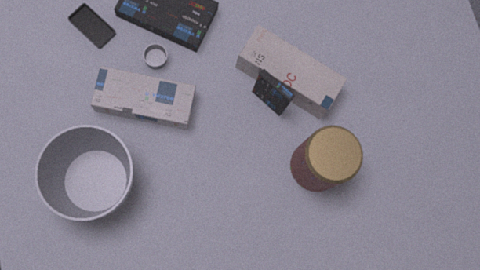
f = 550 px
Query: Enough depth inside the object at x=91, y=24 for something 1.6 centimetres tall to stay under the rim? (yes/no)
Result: no
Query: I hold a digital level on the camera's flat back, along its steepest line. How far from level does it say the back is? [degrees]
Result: 13 degrees
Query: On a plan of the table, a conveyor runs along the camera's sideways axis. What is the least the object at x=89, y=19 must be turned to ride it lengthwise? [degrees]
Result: 42 degrees
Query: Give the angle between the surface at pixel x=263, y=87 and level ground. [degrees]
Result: 90 degrees
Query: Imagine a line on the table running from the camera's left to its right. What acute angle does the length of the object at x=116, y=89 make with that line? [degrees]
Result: 11 degrees
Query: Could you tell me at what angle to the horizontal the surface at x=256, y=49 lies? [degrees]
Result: 0 degrees
